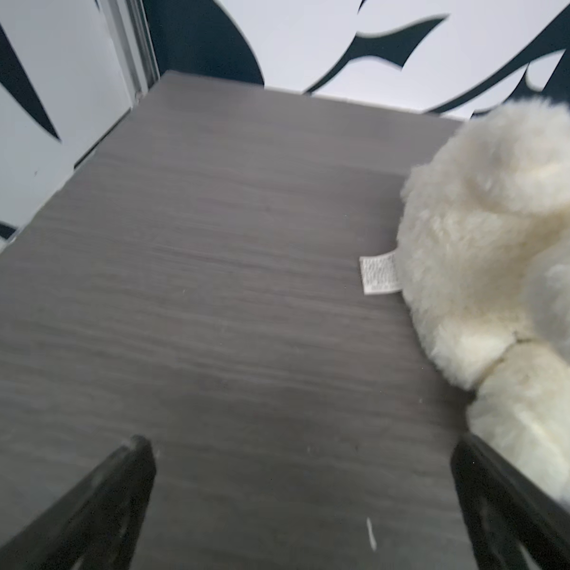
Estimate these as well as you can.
Give me the fingertip distance to the cream plush toy seen at <548, 272>. Use cm.
=> Approx. 9.7 cm
